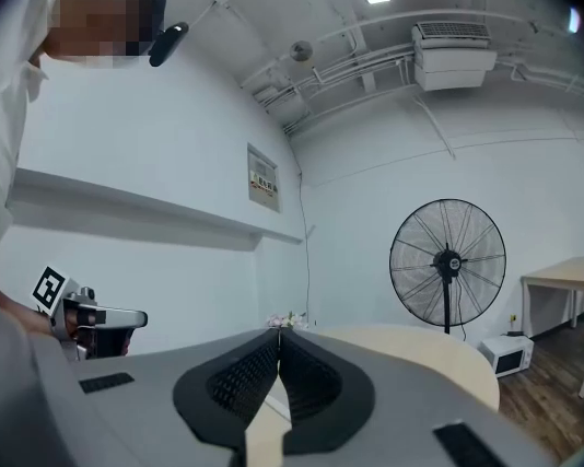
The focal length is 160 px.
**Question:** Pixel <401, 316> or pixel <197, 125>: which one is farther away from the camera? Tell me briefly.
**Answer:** Pixel <401, 316> lies farther out.

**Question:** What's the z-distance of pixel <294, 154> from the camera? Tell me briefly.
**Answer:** Close to 88.3 inches.

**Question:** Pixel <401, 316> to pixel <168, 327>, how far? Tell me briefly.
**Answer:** I'd say 74.6 inches.

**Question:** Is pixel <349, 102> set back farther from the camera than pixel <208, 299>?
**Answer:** Yes

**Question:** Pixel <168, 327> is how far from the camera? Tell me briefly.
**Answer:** Estimated at 24.4 inches.

